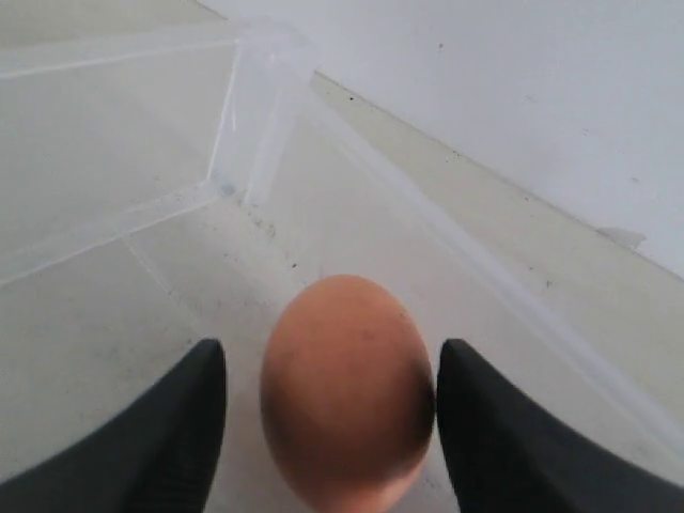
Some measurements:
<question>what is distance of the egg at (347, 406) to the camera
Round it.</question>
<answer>11 centimeters</answer>
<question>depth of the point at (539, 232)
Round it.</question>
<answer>27 centimeters</answer>
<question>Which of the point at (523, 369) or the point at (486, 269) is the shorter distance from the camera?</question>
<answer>the point at (523, 369)</answer>
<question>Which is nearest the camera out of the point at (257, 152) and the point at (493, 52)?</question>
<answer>the point at (257, 152)</answer>
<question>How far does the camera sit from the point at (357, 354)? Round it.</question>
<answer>12 centimeters</answer>
